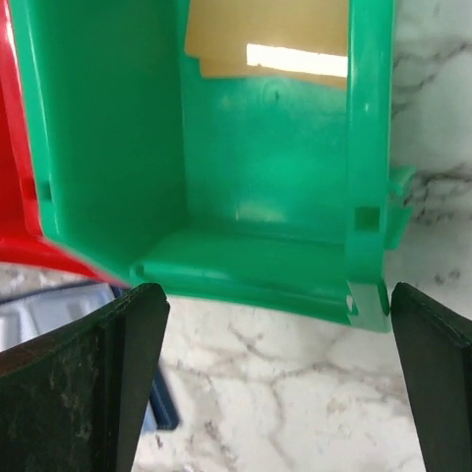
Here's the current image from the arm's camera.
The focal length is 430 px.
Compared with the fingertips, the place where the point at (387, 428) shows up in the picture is lower.
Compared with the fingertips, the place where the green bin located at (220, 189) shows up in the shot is higher.
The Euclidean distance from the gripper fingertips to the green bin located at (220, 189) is 7.9 cm.
